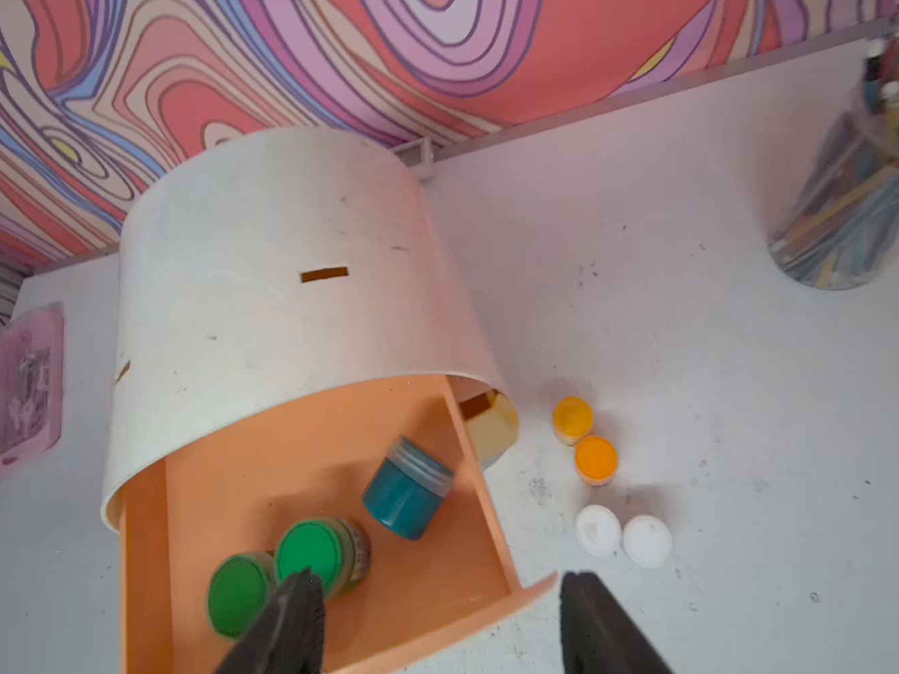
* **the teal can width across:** 36 mm
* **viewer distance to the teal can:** 226 mm
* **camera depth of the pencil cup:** 281 mm
